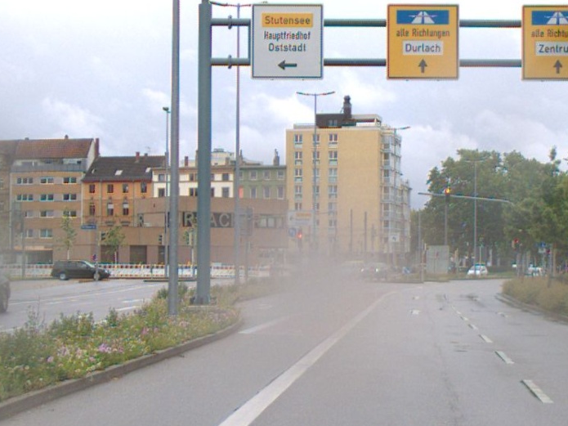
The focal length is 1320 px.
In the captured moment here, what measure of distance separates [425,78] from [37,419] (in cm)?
2159

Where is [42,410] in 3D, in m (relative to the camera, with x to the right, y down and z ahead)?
(-2.20, 1.72, 11.99)

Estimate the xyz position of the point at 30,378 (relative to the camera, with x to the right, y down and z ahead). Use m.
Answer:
(-2.48, 1.54, 12.94)

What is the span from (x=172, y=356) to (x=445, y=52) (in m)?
14.8

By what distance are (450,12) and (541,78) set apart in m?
2.66

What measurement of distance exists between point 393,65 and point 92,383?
1877cm

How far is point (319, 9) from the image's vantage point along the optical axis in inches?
1261

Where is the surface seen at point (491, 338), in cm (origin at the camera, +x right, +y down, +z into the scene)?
(418, 242, 2652)

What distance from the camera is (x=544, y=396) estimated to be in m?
15.0

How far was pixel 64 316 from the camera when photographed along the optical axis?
2113cm

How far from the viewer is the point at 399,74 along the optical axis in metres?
31.9

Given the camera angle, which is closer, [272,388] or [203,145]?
[272,388]

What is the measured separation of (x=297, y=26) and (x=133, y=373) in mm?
16961

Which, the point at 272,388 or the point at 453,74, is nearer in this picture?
the point at 272,388

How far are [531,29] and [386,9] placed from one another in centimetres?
352

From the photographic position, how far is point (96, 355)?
51.6ft

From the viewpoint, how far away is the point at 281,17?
32.0m

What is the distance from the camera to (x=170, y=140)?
1056 inches

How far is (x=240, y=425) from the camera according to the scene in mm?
11562

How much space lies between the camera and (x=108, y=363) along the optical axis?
52.2 feet
